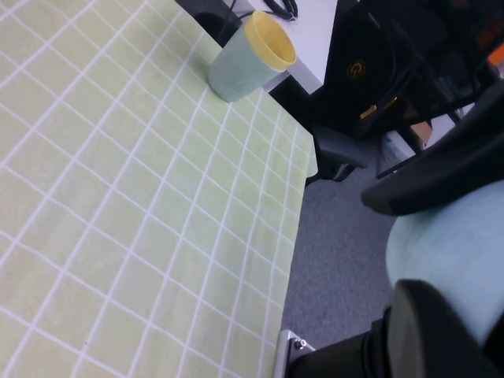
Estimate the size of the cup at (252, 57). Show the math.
Physical size ≈ 10.6 cm
Opposite edges: (217, 93), (282, 29)
Size in the image = √((282 - 217)² + (93 - 29)²) = 91 px
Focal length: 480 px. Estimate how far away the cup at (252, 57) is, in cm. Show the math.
Distance from the camera = focal length × physical size / size in the image = 480 × 10.6 / 91 = 55.9 cm
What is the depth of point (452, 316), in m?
0.095
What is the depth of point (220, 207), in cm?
48.5
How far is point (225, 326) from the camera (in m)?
0.410
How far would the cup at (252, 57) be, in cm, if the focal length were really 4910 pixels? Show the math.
Distance from the camera = focal length × physical size / size in the image = 4910 × 10.6 / 91 = 571.9 cm
